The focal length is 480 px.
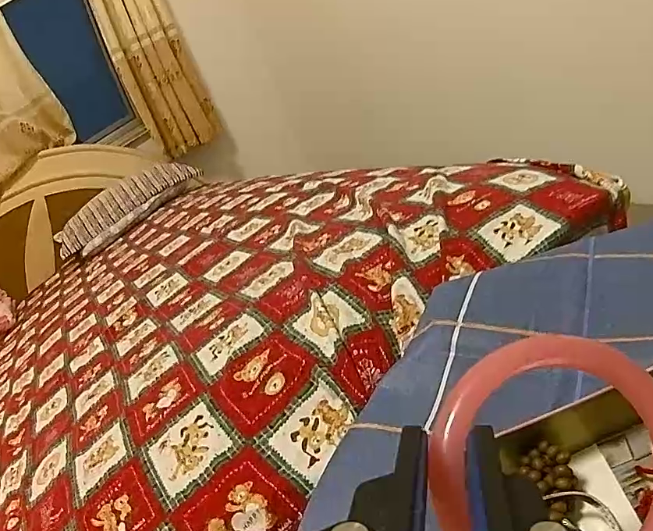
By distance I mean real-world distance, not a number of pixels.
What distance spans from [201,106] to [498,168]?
179.7cm

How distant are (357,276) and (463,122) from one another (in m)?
1.392

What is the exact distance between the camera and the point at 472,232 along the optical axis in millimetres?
493

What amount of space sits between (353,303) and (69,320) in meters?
0.876

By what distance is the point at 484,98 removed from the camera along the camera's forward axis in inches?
60.82

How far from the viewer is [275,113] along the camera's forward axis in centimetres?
248.9

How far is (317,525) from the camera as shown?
10.22 inches

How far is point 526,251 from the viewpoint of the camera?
1.445ft

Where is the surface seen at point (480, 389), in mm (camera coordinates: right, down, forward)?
(43, 35, 126)

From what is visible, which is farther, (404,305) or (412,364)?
(404,305)

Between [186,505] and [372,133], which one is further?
[372,133]

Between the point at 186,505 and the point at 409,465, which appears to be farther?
the point at 186,505

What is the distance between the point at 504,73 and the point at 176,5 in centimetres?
162.6

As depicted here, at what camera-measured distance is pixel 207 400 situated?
431 mm

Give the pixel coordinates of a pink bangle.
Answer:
[594,354]

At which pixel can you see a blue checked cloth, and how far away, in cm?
[632,277], 31.4 cm

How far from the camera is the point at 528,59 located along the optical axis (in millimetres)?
1327

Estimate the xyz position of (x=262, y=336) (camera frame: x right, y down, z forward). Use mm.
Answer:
(-66, 70, 482)

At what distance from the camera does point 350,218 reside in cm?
69.0
